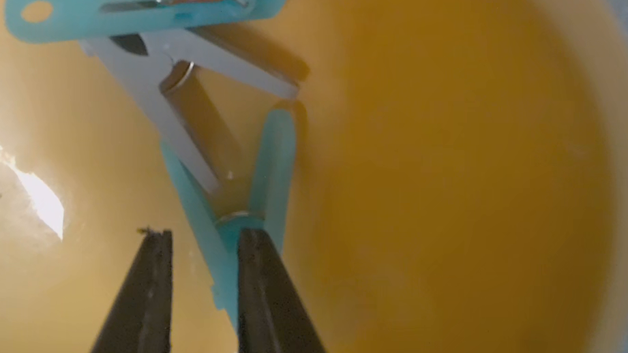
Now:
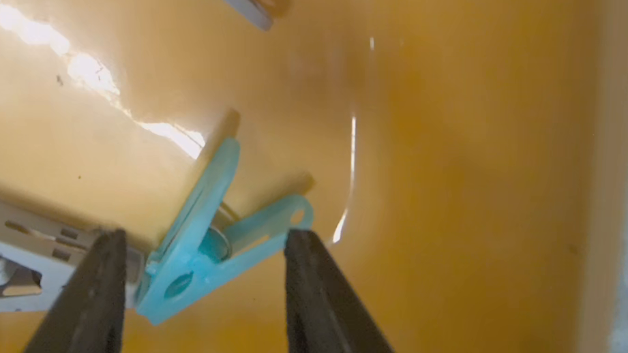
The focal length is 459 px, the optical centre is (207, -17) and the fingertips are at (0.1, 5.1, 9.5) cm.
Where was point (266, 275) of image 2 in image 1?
out of view
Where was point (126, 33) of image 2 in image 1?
[49, 154]
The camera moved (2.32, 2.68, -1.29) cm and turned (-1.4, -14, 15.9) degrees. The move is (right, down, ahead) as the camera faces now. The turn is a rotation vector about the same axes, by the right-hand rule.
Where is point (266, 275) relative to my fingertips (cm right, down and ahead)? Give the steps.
Match in image 1: out of view, so can't triangulate
Depth ≈ 14.0 cm
Right of the camera ≈ 1.8 cm
Down from the camera ≈ 8.3 cm
Offset = (right, down, depth) - fingertips = (1.8, 8.3, 14.0) - (0.1, 5.1, 9.5) = (1.7, 3.2, 4.5) cm
Would the fingertips close on that exact spot? no
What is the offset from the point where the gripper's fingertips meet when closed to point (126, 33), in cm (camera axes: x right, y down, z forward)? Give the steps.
Match in image 1: (49, 154)
Lens distortion: small
Without the rotation = (49, 154) rotated by (1.4, 14, -15.9) degrees = (214, 155)
Disparity in y = 155 - 33 = 122 px
Pixels from centre = 155 - (-17) = 172 px
Depth = (focal length · move down - pixels from centre · move ahead) / disparity = (459 · 2.68 - 172 · (-1.29)) / 122 = (1230.12 - (-221.88)) / 122 = 1452 / 122 = 11.9 cm
Right of the camera = (x - centre x) · depth / focal length = (126 - 207) · 11.9 / 459 = -2.1 cm
Down from the camera = (y - centre y) · depth / focal length = (33 - (-17)) · 11.9 / 459 = 1.3 cm
Offset = (right, down, depth) - fingertips = (-2.1, 1.3, 11.9) - (0.1, 5.1, 9.5) = (-2.2, -3.8, 2.4) cm
Would the fingertips close on that exact spot? no
